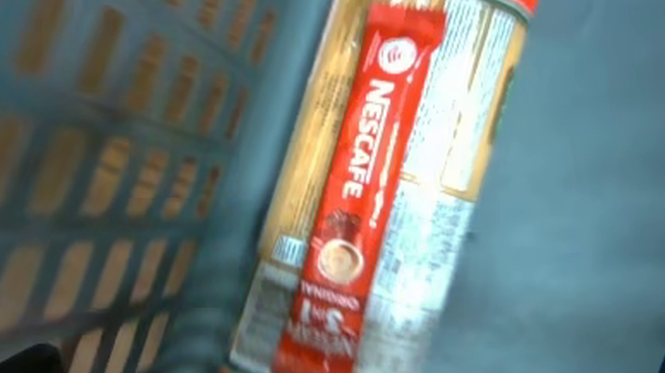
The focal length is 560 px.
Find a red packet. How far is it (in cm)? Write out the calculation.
Position in the image: (404, 31)
Opposite edges: (325, 185), (390, 203)
Apparent size = √((390 − 325)² + (203 − 185)²) = 67 px
True size ≈ 2.7 cm
Depth = focal length × true size ÷ apparent size = 560 × 2.7 ÷ 67 = 22.6 cm
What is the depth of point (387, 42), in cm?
22.3
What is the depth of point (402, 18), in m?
0.223
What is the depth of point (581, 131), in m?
0.249
